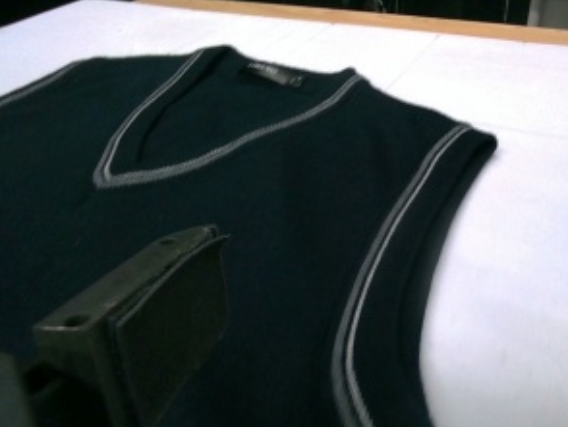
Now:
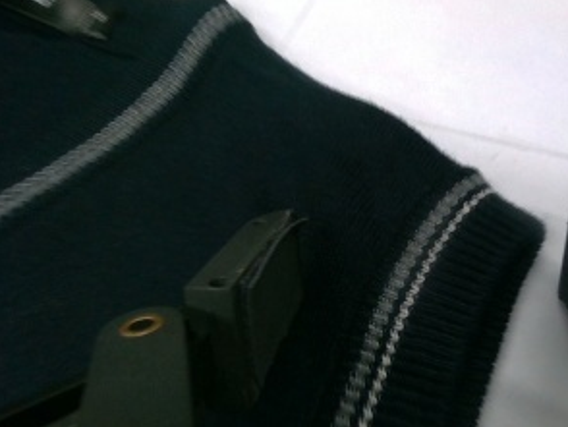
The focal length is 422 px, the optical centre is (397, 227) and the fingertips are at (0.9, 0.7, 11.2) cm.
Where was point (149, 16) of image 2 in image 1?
[321, 79]
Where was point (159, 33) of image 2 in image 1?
[326, 85]
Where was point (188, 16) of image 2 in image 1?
[341, 79]
